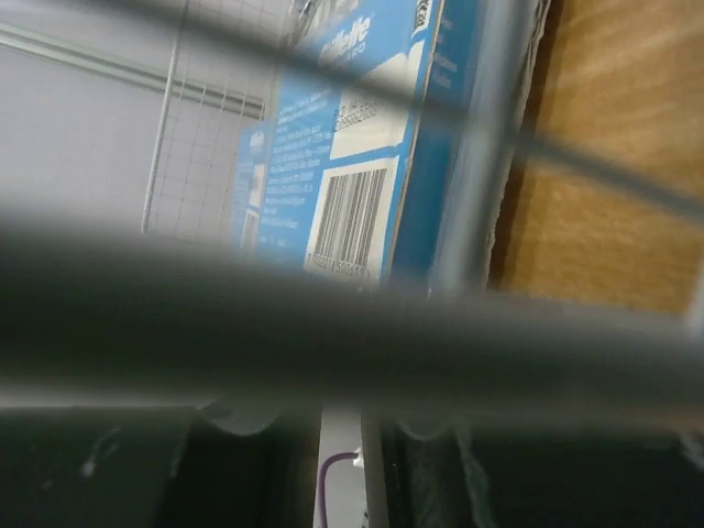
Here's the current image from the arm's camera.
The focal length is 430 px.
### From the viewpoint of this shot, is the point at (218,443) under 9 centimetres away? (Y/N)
Y.

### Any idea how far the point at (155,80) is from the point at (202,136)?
~0.114 metres

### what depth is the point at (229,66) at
Roughly 0.683 metres from the viewpoint.

